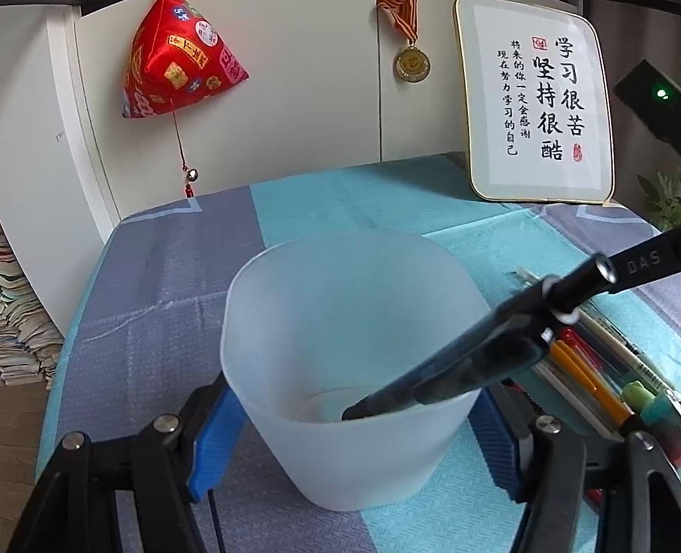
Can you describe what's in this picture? A gripper's jaws are on either side of a frosted white cup on a cloth-covered table, with a dark tool reaching into the cup, pens lying to the right, and a red hanging pouch, a medal and a framed Chinese sign behind.
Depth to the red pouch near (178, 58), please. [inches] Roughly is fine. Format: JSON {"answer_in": 13}
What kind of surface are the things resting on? They are on a table covered with a teal and greyish-purple cloth.
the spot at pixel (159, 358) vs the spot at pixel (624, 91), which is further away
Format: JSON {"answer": "spot at pixel (159, 358)"}
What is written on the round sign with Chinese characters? The sign isn't round; it is a rectangle with rounded corners, and its text includes 学习很苦 and 坚持很酷.
